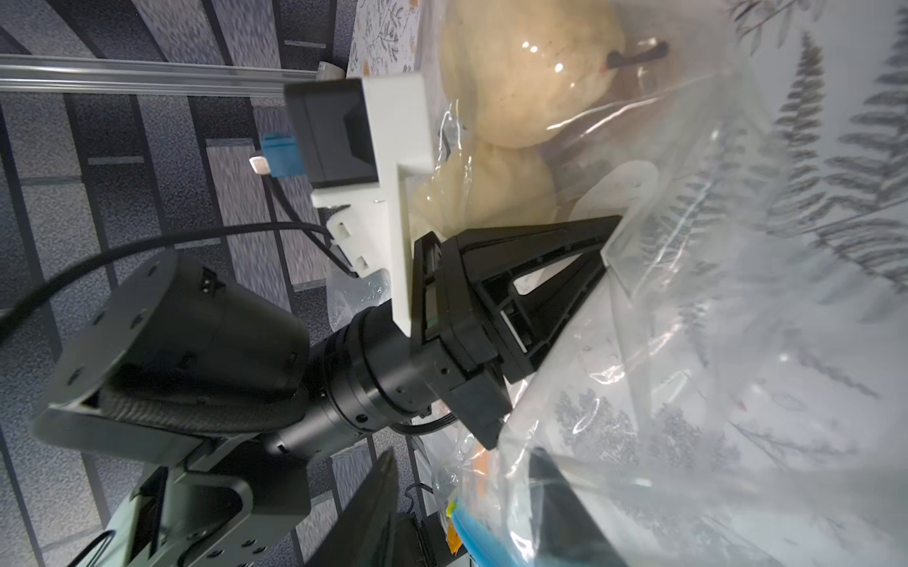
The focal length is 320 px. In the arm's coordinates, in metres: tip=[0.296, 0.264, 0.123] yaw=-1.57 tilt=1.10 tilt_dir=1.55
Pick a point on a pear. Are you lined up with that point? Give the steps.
Pear: at (520, 73)
Spot straight below the gripper: (689, 356)
Offset right in the image: about -0.058 m
Offset up in the image: about 0.102 m
Image right, in the arm's axes = (cos(yaw), sin(yaw)) = (cos(-1.57), sin(-1.57)) = (0.001, -1.000)
Image up, in the arm's axes = (-sin(yaw), cos(yaw)) = (1.000, 0.001)
Move = offset right * image right + offset up * image up = -0.058 * (0.001, -1.000) + 0.102 * (1.000, 0.001) = (0.102, 0.058) m
Target = tip + move = (0.296, 0.264) + (0.102, 0.058) = (0.398, 0.322) m
Distance to move = sqrt(0.102^2 + 0.058^2) = 0.117 m
Lined up (within 0.02 m)? 0.117 >= 0.02, so no
